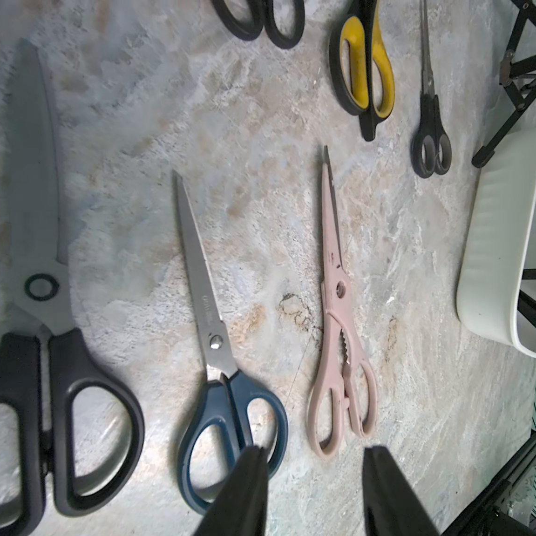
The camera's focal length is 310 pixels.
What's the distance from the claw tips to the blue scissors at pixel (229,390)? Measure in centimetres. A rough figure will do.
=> 9
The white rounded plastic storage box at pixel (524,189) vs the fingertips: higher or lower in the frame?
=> higher
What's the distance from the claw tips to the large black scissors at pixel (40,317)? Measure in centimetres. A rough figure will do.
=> 11
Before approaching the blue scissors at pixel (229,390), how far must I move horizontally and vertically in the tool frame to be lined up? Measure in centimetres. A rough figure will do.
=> left: 5 / down: 4
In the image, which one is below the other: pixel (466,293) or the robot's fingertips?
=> the robot's fingertips
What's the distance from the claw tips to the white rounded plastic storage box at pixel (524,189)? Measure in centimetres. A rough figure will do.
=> 34
